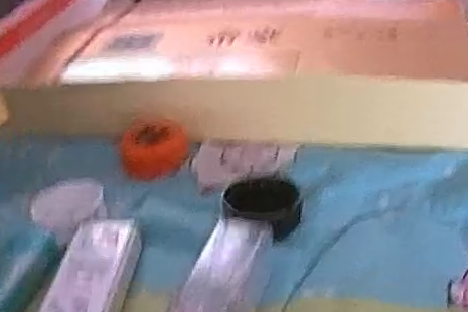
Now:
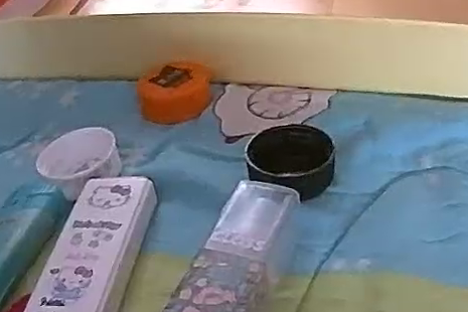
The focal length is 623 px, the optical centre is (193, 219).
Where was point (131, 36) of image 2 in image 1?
[111, 100]
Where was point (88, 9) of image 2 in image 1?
[69, 75]
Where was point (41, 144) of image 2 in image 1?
[32, 196]
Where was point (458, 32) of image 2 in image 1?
[409, 87]
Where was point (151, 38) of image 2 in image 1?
[130, 101]
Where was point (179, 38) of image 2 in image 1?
[156, 101]
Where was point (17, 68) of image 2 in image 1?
[5, 129]
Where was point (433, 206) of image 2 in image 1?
[390, 241]
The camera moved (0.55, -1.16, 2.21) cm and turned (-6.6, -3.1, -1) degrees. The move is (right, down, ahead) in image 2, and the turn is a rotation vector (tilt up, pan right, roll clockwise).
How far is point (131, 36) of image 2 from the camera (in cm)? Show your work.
Match in image 1: (111, 100)
Lens distortion: too large to triangulate
Depth ≈ 26.3 cm
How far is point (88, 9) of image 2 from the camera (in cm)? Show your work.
Match in image 1: (69, 75)
Lens distortion: too large to triangulate
Depth ≈ 34.5 cm
